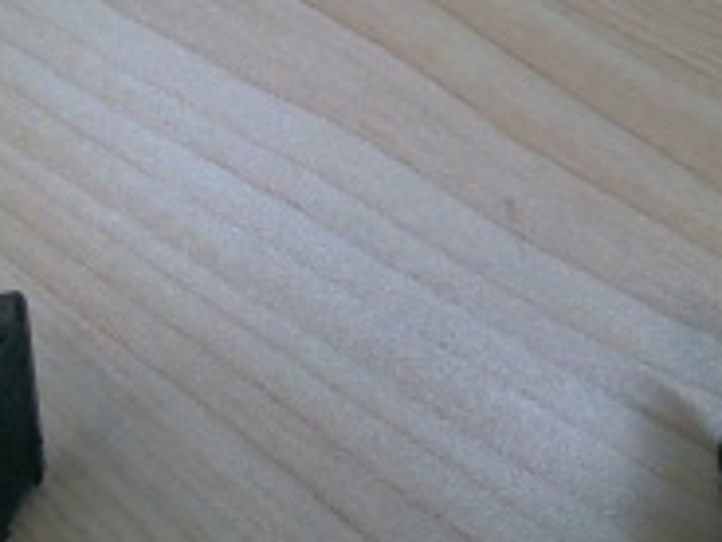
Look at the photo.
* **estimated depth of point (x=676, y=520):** 100 millimetres
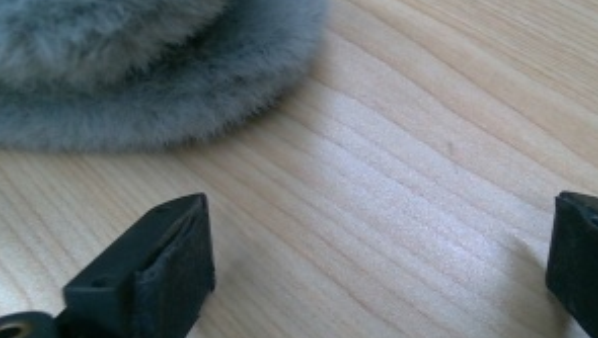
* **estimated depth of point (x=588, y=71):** 125 millimetres
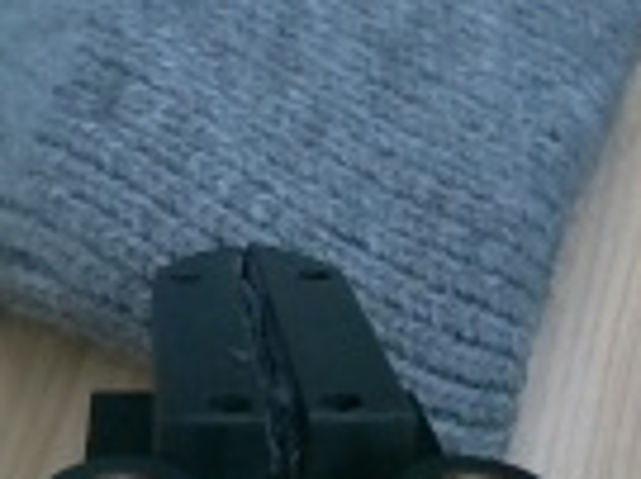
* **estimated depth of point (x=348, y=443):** 82 millimetres
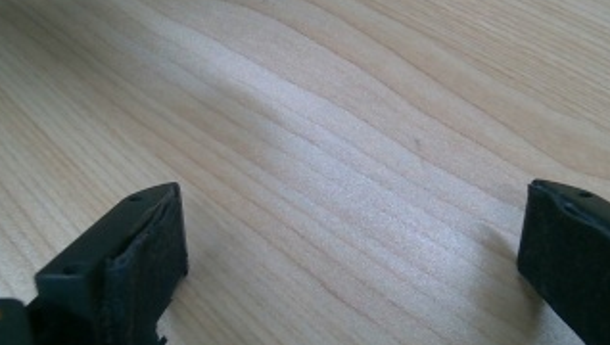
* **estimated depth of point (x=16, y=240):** 105 millimetres
